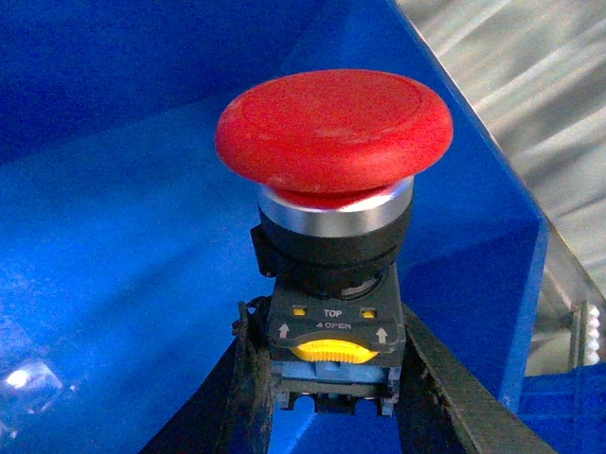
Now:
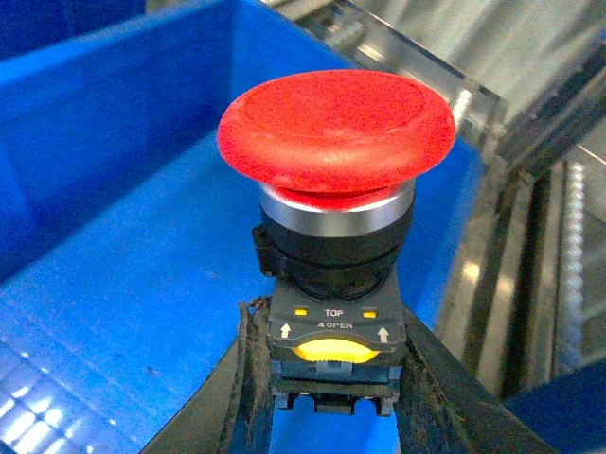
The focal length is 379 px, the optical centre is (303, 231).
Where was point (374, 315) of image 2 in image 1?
moved
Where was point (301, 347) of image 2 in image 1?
moved
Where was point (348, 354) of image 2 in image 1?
moved
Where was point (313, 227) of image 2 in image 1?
moved
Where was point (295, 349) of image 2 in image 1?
moved
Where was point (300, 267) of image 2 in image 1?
on the gripper
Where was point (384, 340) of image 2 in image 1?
moved
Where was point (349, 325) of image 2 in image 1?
moved
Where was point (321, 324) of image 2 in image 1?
moved
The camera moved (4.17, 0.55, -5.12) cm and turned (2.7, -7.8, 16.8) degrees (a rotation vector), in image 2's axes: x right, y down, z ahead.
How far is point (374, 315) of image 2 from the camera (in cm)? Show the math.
In image 1: it moved, so can't triangulate
Depth: about 8.3 cm
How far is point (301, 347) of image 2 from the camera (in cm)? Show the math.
In image 1: it moved, so can't triangulate
Depth: about 7.9 cm
